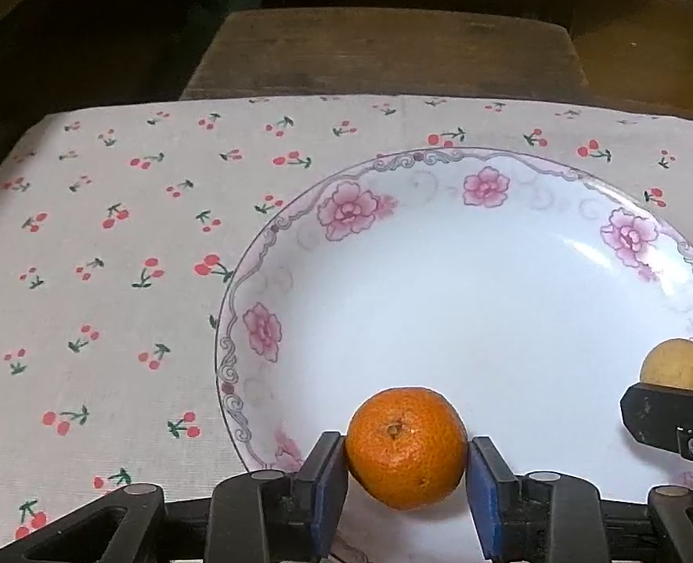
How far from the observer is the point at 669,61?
931mm

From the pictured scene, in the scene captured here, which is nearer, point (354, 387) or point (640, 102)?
point (354, 387)

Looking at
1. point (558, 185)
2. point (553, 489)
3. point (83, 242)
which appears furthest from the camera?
point (83, 242)

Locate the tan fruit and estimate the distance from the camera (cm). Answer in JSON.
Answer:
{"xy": [678, 365], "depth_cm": 15.4}

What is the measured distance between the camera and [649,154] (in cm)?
29.2

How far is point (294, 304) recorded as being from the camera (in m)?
0.21

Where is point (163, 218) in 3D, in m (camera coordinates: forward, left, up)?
(0.273, 0.089, 0.031)

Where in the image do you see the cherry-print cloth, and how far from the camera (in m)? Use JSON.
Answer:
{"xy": [85, 289], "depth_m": 0.243}

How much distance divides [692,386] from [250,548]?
13.7 cm

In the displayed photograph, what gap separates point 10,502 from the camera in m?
0.18

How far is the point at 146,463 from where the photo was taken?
0.19 metres

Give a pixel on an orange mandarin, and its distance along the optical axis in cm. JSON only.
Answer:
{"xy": [406, 447], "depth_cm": 13.9}

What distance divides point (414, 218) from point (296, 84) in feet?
0.56

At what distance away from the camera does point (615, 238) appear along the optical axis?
0.23 m

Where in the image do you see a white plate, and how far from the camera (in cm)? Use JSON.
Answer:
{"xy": [492, 328], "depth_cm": 21.8}

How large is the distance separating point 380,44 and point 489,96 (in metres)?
0.10

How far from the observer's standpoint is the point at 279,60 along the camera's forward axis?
1.286 feet

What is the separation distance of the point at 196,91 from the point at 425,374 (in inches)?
10.37

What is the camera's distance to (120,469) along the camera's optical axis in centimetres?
18.7

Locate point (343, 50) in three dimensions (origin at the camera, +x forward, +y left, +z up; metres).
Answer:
(0.398, 0.005, 0.166)

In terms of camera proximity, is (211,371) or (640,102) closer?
(211,371)
